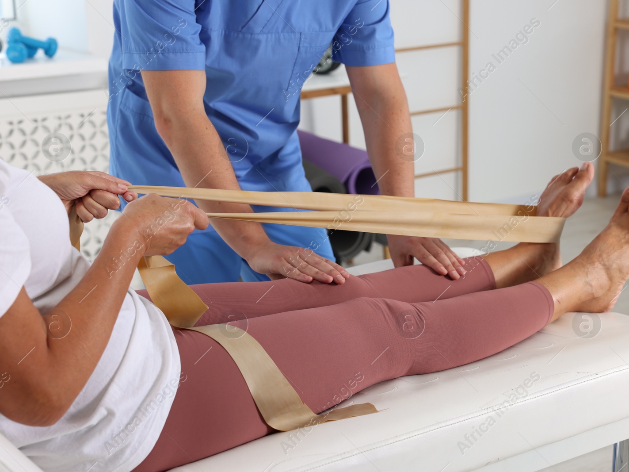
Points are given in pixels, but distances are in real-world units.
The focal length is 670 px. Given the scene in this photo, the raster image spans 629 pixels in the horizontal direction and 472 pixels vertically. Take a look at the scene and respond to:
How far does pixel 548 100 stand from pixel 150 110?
8.74 ft

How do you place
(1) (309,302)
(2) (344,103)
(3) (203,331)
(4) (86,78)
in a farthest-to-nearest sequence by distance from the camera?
(2) (344,103) → (4) (86,78) → (1) (309,302) → (3) (203,331)

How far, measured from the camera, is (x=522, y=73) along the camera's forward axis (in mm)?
3451

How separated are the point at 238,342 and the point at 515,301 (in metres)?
0.55

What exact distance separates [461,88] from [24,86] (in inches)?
79.8

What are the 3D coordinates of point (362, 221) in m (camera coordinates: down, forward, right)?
(-0.03, 1.36, 0.10)

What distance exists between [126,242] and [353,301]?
45 centimetres

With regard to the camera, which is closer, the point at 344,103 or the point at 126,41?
the point at 126,41

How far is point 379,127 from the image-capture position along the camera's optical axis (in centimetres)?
161

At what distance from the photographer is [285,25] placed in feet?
4.60

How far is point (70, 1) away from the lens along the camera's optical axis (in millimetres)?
2479

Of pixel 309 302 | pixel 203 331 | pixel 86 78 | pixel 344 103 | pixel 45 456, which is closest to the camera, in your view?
pixel 45 456

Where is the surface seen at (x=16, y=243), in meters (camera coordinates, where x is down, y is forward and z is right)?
(0.01, 0.75, -0.33)

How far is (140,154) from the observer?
1532mm

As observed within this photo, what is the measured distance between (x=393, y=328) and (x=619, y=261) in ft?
1.97

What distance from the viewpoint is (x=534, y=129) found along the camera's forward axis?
357 centimetres

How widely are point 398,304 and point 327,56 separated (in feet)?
5.70

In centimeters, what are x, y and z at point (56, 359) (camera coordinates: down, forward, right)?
(14, 78, -30)

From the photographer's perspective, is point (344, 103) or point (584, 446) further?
point (344, 103)

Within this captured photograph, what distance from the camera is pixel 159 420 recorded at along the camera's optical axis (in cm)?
91

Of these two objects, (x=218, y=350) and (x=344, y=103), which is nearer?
(x=218, y=350)

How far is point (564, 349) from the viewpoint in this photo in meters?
1.22

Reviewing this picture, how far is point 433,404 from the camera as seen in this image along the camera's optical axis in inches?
41.4
